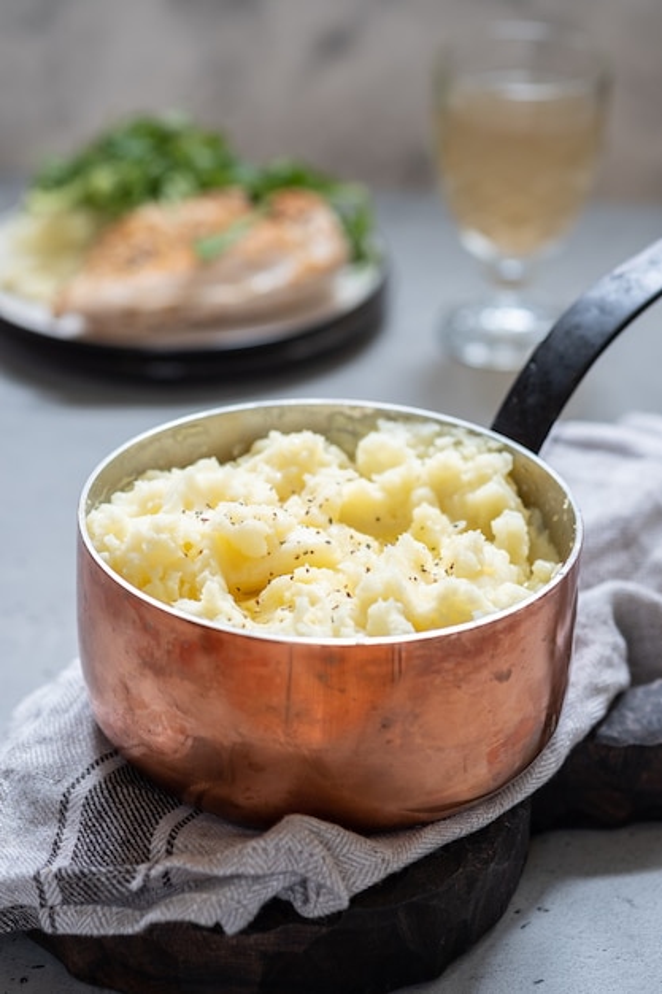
1. Quick question, how long is the copper pot rim at x=331, y=640? A rough figure will do. Answer in a sentence.
Along its longest axis, the copper pot rim at x=331, y=640 measures 155 mm.
2. I need the length of the grilled chicken breast at x=219, y=285. A rough figure will do. Answer in a sentence.
Measured along its longest side, the grilled chicken breast at x=219, y=285 is about 140 mm.
3. nearer the camera? the copper pot rim at x=331, y=640 or the green herb garnish at x=186, y=175
Answer in a sentence.
The nearer to the camera, of the copper pot rim at x=331, y=640 and the green herb garnish at x=186, y=175, is the copper pot rim.
4. Can you tell me whether the mashed potato at x=332, y=534 or the green herb garnish at x=186, y=175 is the bigger object? Answer in a sentence.
Looking at the mashed potato at x=332, y=534 and the green herb garnish at x=186, y=175, the one that is larger in reality is the green herb garnish.
5. How long is it, the glass of white wine at x=513, y=167? A rough figure will do. Answer in a sentence.
The estimated length of the glass of white wine at x=513, y=167 is 166 mm.
6. Of the two, the mashed potato at x=332, y=534 and the glass of white wine at x=513, y=167, which is closest to the camera? Answer in a sentence.
Between the mashed potato at x=332, y=534 and the glass of white wine at x=513, y=167, the one closer to the camera is the mashed potato.
7. Exceeds 180 mm in width: the glass of white wine at x=513, y=167? Yes or no?
no
